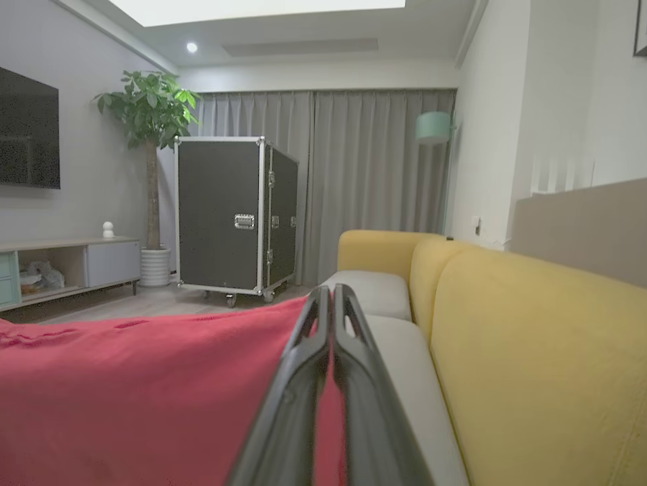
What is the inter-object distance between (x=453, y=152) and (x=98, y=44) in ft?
10.410

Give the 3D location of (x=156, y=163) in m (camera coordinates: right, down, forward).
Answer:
(-1.578, -0.746, 3.220)

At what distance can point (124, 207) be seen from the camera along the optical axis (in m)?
3.131

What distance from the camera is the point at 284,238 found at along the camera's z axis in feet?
9.983

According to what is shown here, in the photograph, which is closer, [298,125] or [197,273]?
[197,273]

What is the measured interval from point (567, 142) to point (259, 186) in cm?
185.0

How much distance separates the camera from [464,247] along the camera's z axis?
4.641 ft

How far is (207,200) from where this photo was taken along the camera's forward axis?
8.436 feet

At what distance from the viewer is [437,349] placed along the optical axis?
3.720ft

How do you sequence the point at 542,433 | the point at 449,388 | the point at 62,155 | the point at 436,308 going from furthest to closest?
the point at 62,155 → the point at 436,308 → the point at 449,388 → the point at 542,433

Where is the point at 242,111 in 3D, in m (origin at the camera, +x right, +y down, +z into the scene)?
(-0.864, -1.412, 3.697)

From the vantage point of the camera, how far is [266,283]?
8.622ft

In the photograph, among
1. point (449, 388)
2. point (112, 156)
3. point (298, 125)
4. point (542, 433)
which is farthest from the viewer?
point (298, 125)

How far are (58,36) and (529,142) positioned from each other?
10.441ft

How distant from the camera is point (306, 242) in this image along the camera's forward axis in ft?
11.827

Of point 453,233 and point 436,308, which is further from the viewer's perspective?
point 453,233

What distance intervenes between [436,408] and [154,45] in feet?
13.168

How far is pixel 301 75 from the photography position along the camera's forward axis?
3513 mm

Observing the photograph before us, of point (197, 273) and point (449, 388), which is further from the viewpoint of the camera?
point (197, 273)

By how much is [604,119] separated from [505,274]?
1.029 metres

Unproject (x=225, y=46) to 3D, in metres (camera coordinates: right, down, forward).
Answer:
(-0.948, -1.899, 3.351)

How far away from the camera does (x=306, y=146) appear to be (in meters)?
3.567

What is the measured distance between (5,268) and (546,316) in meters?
2.546
